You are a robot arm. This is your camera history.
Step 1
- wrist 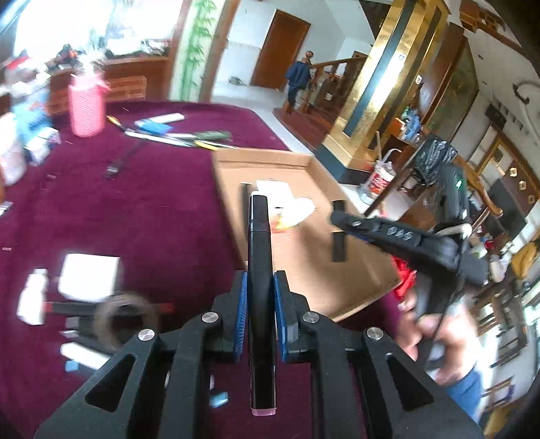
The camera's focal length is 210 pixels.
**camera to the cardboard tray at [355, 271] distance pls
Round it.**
29cm.

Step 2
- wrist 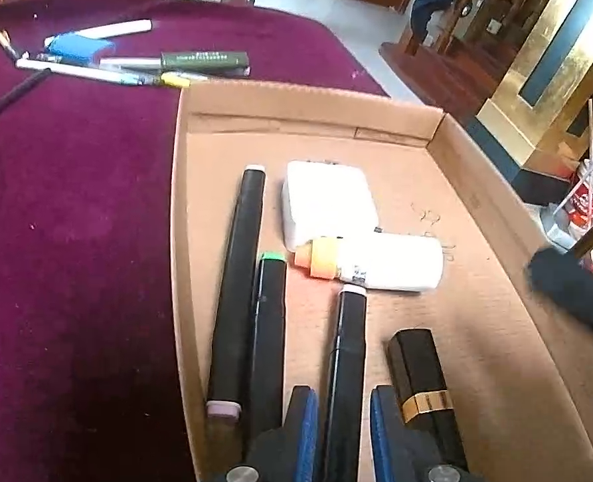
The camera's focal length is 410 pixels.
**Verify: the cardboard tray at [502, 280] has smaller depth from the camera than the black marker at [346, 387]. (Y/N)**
N.

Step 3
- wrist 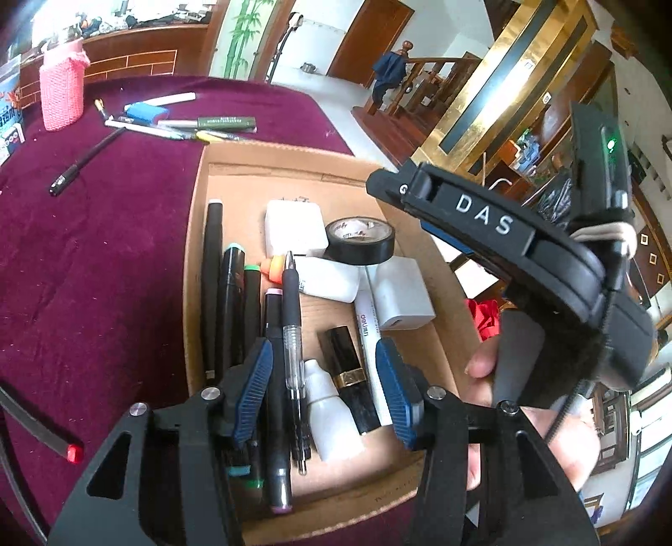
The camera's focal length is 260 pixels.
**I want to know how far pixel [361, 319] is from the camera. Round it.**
19cm.

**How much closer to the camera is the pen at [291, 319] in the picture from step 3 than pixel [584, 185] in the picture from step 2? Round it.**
163cm.

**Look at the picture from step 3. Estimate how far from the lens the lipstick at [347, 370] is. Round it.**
16cm.

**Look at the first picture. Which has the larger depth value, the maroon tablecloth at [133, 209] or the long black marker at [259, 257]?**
The maroon tablecloth.

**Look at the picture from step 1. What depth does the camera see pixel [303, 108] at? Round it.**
299cm.

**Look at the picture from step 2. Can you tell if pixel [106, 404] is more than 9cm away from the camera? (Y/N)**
Y.

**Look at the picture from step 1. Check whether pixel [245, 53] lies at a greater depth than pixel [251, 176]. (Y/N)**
Y.

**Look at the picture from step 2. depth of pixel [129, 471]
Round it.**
13cm.

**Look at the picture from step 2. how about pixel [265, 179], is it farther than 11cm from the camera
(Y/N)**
Y.

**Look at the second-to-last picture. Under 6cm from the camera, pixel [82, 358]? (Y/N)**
N.

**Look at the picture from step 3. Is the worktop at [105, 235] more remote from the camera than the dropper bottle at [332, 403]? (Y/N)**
Y.

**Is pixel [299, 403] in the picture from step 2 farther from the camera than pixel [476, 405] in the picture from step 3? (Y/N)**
Y.

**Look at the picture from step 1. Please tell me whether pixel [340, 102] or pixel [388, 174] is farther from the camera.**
Pixel [340, 102].

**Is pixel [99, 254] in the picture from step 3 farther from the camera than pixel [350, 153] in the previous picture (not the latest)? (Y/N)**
N.

